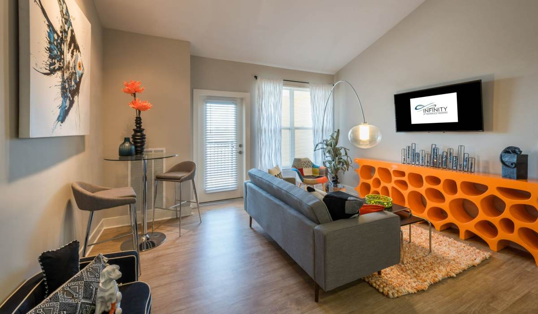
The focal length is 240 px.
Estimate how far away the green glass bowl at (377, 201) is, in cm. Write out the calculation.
Endpoints: (364, 197), (392, 204)
Physical size ~ 31.0 cm
Size in pixels = sqrt((392 - 364)**2 + (204 - 197)**2) = 29 px
Depth = focal length * physical size / size in pixels = 240 * 31.0 / 29 = 256.6 cm
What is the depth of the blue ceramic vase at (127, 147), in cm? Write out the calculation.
Endpoints: (126, 136), (126, 156)
Physical size ~ 23.6 cm
Size in pixels = 156 - 136 = 20 px
Depth = focal length * physical size / size in pixels = 240 * 23.6 / 20 = 283.2 cm
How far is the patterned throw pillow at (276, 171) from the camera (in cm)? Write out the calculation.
Endpoints: (267, 172), (281, 172)
Physical size ~ 20.7 cm
Size in pixels = 281 - 267 = 14 px
Depth = focal length * physical size / size in pixels = 240 * 20.7 / 14 = 354.9 cm
